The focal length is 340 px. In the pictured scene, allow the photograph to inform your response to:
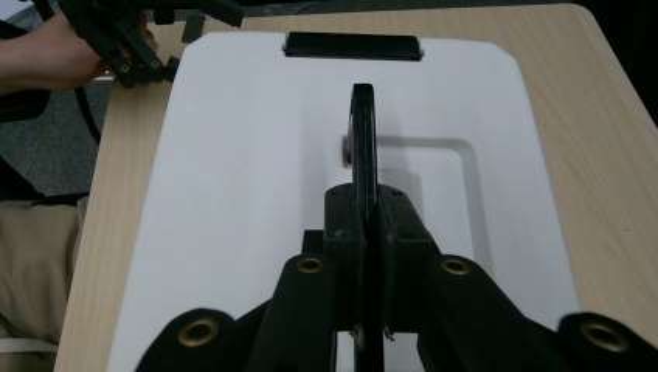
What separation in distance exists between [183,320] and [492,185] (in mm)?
125

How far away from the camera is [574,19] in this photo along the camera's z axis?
43.0 centimetres

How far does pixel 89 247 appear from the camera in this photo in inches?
11.98

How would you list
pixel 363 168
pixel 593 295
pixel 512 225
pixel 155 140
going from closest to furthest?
pixel 363 168 → pixel 512 225 → pixel 593 295 → pixel 155 140

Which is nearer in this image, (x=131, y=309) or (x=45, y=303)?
(x=131, y=309)

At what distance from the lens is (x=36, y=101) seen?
0.356 meters

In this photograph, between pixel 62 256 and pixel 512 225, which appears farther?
pixel 62 256

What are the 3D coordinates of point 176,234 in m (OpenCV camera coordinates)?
(-0.054, 0.017, 0.118)

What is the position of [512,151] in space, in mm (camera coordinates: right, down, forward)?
(81, -15, 148)

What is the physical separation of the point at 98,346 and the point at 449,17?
0.509 metres

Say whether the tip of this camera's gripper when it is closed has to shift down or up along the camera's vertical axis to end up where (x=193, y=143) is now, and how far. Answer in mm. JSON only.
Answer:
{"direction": "up", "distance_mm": 25}

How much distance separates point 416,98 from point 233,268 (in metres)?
0.114

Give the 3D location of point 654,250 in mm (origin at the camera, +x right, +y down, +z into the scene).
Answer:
(303, 60, 313)

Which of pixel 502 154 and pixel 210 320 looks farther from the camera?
pixel 502 154

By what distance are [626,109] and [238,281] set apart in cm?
46.5

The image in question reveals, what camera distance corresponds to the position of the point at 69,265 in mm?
370

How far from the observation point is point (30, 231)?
1.220 ft

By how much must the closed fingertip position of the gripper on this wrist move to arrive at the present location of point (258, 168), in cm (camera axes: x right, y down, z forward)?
(-3.7, -1.4, 2.5)

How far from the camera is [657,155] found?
353 mm

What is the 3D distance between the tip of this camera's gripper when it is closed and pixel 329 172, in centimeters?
2.9

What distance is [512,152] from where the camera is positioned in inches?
5.82

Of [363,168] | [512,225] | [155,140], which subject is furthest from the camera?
[155,140]

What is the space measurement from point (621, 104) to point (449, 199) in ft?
1.245

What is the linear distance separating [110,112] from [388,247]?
0.388 metres

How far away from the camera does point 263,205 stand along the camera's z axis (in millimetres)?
127

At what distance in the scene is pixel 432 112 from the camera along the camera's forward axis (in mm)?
160

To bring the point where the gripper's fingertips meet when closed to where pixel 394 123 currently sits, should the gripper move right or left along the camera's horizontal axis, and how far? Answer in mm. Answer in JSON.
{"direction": "right", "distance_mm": 22}
